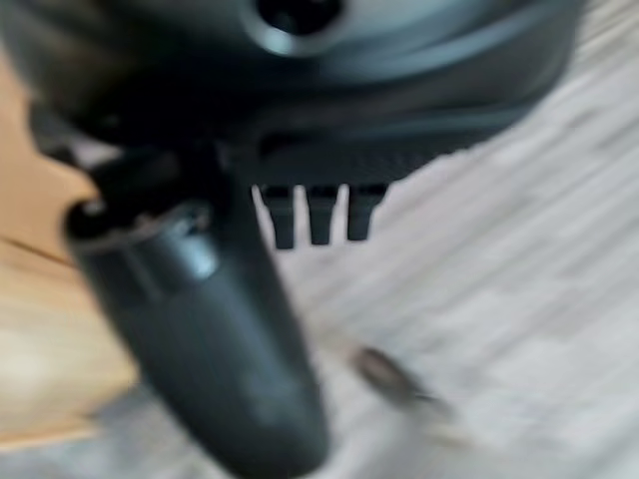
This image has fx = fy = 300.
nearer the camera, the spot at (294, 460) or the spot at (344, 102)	The spot at (344, 102)
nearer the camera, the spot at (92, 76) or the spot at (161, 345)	The spot at (92, 76)
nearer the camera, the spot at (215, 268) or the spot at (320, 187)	The spot at (215, 268)
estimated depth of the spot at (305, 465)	0.102 metres
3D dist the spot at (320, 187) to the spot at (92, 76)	0.061 metres
